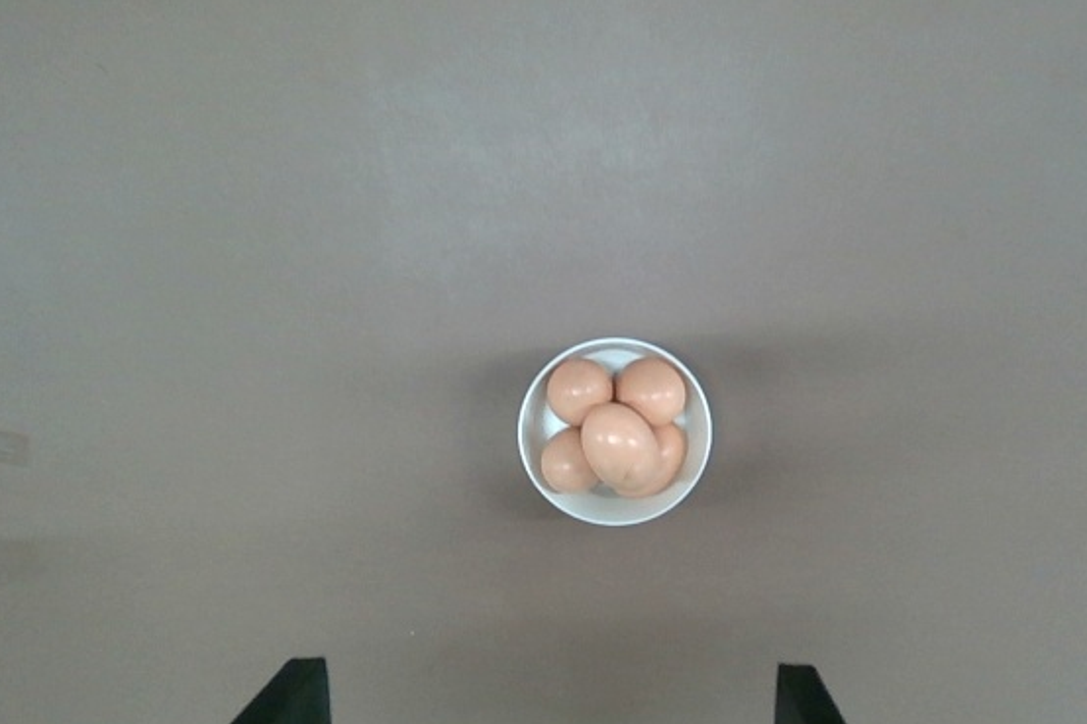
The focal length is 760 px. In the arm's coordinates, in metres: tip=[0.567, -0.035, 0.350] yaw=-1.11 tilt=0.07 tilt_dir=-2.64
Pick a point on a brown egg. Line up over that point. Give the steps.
Brown egg: at (579, 385)
Going straight down, the gripper lands at: (584, 414)
Offset right in the image ~ -0.003 m
Offset up in the image ~ 0.016 m
Image right, in the arm's axes = (cos(yaw), sin(yaw)) = (cos(-1.11), sin(-1.11)) = (0.445, -0.896)
Image up, in the arm's axes = (-sin(yaw), cos(yaw)) = (0.896, 0.445)
Move = offset right * image right + offset up * image up = -0.003 * (0.445, -0.896) + 0.016 * (0.896, 0.445) = (0.013, 0.010) m
New position = tip + move = (0.567, -0.035) + (0.013, 0.010) = (0.580, -0.025) m
Distance to move = sqrt(0.013**2 + 0.010**2) = 0.016 m
Lined up before the move (within 0.02 m)? 0.016 < 0.02, so yes
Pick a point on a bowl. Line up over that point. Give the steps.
Bowl: at (597, 507)
Going straight down, the gripper lands at: (584, 414)
Offset right in the image ~ 0.007 m
Offset up in the image ~ -0.065 m
Image right, in the arm's axes = (cos(yaw), sin(yaw)) = (cos(-1.11), sin(-1.11)) = (0.445, -0.896)
Image up, in the arm's axes = (-sin(yaw), cos(yaw)) = (0.896, 0.445)
Move = offset right * image right + offset up * image up = 0.007 * (0.445, -0.896) + (-0.065) * (0.896, 0.445) = (-0.055, -0.035) m
New position = tip + move = (0.567, -0.035) + (-0.055, -0.035) = (0.512, -0.070) m
Distance to move = sqrt((-0.055)**2 + (-0.035)**2) = 0.065 m
Lined up before the move (within 0.02 m)? 0.065 >= 0.02, so no
